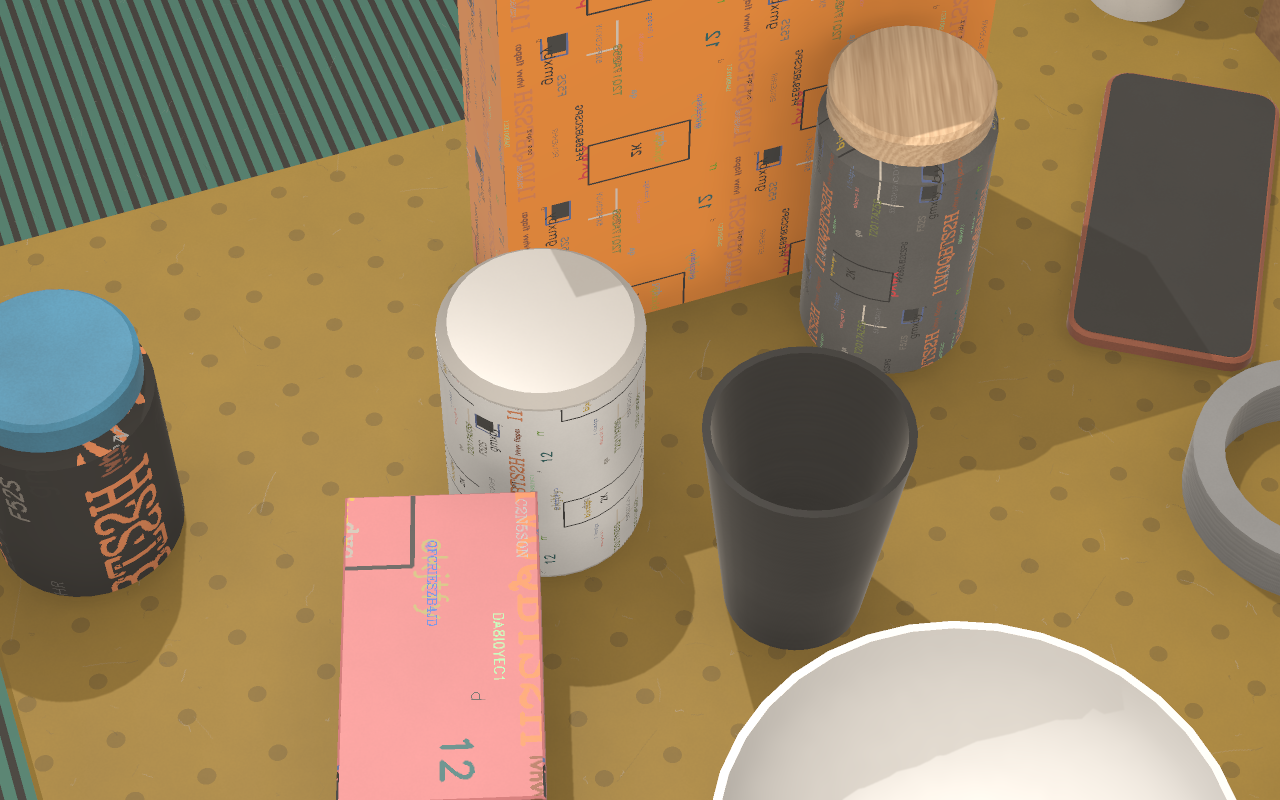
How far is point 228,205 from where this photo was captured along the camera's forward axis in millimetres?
1042

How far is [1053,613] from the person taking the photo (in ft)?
3.017

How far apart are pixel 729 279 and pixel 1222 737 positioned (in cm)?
27.2

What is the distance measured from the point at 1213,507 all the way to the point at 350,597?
32.8 centimetres

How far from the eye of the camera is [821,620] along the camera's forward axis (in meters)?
0.890

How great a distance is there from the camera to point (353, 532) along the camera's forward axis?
0.846 m

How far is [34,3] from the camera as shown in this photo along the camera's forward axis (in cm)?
235.2

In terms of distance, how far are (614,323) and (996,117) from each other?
171mm

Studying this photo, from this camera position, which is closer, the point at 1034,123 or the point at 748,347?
the point at 748,347

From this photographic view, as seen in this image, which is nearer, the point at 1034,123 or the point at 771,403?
the point at 771,403

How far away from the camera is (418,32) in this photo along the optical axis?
233.4 centimetres

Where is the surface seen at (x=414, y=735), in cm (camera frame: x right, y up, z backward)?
(-7.3, -10.9, -79.7)

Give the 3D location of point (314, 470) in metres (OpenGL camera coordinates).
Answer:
(-0.126, -0.027, -0.957)

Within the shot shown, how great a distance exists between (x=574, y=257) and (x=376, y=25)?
1508 millimetres

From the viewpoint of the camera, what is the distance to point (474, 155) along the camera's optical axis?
0.961 m

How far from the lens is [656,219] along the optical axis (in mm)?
964

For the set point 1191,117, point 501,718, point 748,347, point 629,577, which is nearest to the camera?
point 501,718

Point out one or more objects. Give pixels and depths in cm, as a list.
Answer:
- can (548, 396): 84.2 cm
